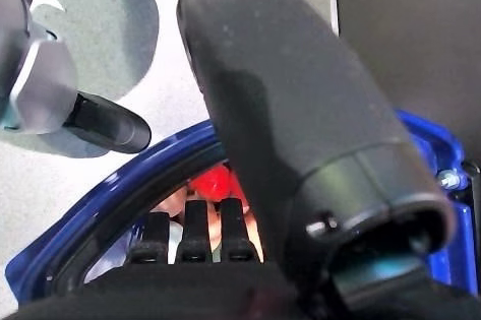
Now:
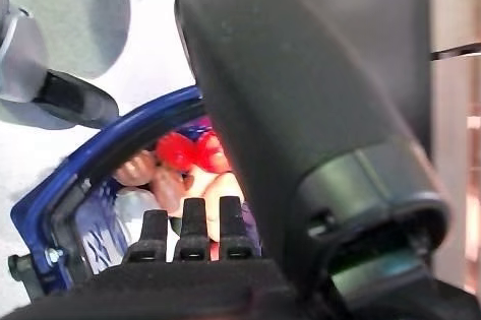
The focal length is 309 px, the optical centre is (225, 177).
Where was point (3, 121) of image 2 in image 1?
[31, 145]
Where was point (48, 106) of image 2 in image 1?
[78, 130]
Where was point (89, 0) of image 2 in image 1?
[125, 21]
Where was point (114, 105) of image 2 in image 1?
[147, 129]
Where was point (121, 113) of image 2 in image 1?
[152, 141]
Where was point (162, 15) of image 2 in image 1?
hidden
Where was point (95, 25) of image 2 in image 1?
[130, 47]
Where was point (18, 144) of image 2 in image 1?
[45, 170]
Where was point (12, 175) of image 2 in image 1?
[37, 202]
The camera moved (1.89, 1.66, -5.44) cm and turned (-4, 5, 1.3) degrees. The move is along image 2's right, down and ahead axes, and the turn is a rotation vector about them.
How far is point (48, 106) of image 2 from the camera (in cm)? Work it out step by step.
Match in image 1: (78, 130)
Lens distortion: small
Without the rotation = (78, 130) rotated by (4, -5, -1.3) degrees = (40, 109)
Parallax in x = 40 - 48 = -8 px, too small to triangulate
Depth by eye ≈ 45.4 cm
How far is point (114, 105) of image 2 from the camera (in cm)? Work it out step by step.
Match in image 1: (147, 129)
Lens distortion: small
Without the rotation = (147, 129) rotated by (4, -5, -1.3) degrees = (115, 107)
Parallax in y = 107 - 105 = 2 px, too small to triangulate
Depth by eye ≈ 51.2 cm
